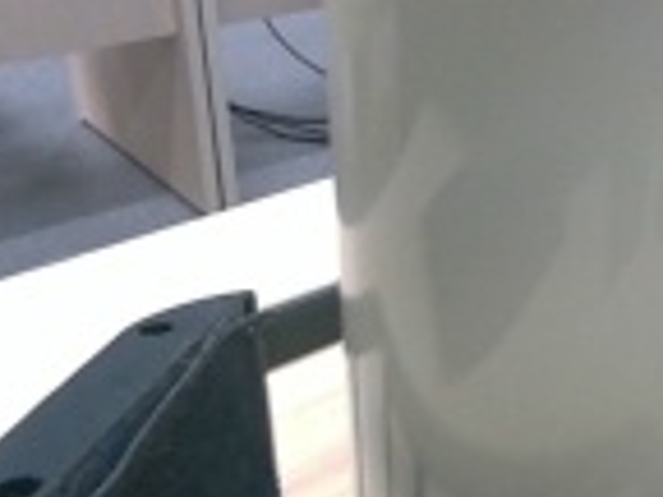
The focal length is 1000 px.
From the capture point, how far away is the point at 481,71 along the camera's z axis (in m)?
0.08

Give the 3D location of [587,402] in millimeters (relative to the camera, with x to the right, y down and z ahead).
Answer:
(24, 14, 91)

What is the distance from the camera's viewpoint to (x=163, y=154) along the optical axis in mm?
1911

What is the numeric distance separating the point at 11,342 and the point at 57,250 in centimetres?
148.3

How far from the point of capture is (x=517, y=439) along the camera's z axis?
3.81 inches

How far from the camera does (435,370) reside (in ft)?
0.33

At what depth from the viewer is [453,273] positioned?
9.4 centimetres

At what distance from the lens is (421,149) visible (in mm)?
92

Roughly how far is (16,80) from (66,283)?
219.0 centimetres

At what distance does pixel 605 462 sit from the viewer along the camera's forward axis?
9.3 cm

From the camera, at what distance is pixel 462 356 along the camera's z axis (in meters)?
0.10

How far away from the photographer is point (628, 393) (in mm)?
88

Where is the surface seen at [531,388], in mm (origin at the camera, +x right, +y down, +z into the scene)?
(19, 13, 93)

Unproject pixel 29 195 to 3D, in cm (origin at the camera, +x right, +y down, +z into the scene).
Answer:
(-51.6, -9.3, 196.2)
